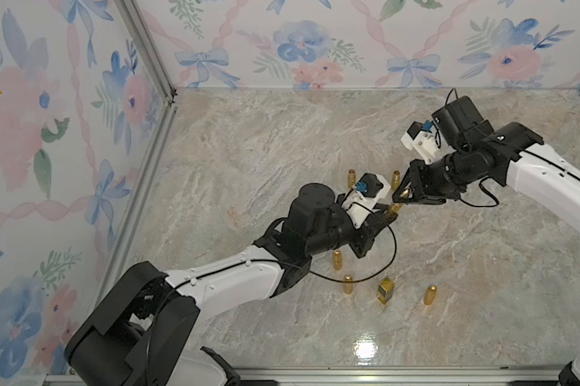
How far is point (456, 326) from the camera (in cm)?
84.4
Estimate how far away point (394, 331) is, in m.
0.838
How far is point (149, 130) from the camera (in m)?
1.193
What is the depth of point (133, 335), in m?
0.469
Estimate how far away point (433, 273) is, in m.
0.908
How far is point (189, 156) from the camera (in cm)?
109.4
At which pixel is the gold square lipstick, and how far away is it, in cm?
(385, 288), 82.5 cm
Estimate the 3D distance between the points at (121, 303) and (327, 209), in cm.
29.6
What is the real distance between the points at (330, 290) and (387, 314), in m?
0.122
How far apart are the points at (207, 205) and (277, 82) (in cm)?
41.1
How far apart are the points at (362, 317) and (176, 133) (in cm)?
66.6
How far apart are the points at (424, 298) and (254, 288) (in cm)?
40.8
